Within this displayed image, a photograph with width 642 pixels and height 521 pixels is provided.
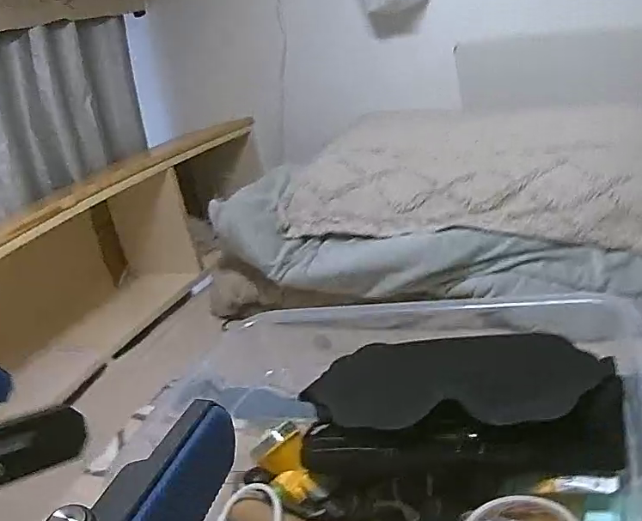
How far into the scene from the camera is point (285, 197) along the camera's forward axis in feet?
3.19

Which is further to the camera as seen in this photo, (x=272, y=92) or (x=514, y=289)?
(x=272, y=92)

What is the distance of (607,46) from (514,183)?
492mm

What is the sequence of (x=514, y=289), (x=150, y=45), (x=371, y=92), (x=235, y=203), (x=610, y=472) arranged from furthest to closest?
1. (x=150, y=45)
2. (x=371, y=92)
3. (x=235, y=203)
4. (x=514, y=289)
5. (x=610, y=472)

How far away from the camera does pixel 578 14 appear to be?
954mm

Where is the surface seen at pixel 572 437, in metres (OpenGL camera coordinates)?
(0.173, -0.129, -0.332)

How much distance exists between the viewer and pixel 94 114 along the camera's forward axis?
1.27 metres

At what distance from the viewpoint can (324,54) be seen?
1.24m

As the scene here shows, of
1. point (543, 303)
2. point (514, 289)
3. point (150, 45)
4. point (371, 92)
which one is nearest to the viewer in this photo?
point (543, 303)

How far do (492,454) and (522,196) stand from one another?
1.659 ft

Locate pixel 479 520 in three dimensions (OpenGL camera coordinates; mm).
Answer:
(103, -185, -330)

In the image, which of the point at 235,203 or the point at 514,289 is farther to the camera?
the point at 235,203

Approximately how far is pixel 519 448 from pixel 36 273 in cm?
106.8

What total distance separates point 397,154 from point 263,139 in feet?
1.90

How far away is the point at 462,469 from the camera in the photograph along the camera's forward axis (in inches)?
13.92

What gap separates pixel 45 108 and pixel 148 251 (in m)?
0.44

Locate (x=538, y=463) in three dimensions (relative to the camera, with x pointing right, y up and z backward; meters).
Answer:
(0.149, -0.148, -0.337)

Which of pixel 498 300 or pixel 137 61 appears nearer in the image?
pixel 498 300

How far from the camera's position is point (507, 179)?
0.78m

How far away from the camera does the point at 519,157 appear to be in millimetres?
799

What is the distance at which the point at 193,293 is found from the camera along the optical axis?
46.13 inches

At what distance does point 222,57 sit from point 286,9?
0.23 meters

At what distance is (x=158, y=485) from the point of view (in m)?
0.09
